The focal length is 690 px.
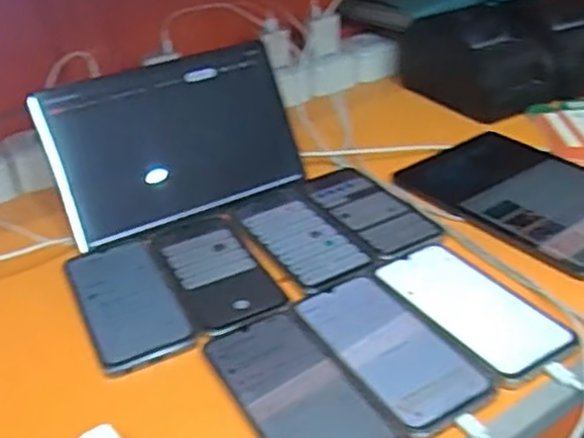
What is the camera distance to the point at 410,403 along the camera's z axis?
1.571ft

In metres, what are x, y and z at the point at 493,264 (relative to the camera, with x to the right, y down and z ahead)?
(0.179, 0.041, 0.610)

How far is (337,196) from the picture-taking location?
73.3 cm

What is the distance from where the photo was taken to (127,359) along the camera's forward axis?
545 millimetres

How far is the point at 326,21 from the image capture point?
0.990 m

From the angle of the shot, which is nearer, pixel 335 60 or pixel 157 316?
pixel 157 316

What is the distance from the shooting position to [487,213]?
684mm

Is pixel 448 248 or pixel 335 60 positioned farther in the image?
pixel 335 60

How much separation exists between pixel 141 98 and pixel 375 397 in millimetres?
391

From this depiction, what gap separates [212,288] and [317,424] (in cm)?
18.3

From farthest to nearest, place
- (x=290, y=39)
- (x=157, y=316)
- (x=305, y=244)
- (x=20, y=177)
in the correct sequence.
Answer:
(x=290, y=39) > (x=20, y=177) > (x=305, y=244) > (x=157, y=316)

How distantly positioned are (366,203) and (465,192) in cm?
10.5

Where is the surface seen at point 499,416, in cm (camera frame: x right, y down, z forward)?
(14.2, 13.5, 47.0)

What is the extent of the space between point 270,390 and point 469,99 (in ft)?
1.749

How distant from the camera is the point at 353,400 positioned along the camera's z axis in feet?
1.600

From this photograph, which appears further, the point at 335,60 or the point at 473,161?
the point at 335,60

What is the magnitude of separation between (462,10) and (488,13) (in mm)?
38

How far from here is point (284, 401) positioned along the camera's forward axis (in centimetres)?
49.4

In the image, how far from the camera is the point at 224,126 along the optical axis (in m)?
0.743

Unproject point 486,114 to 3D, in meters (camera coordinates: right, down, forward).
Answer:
(0.251, -0.135, 0.887)

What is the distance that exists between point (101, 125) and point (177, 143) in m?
0.078

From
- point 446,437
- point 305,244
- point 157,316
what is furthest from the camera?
point 305,244

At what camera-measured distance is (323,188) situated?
2.465 feet
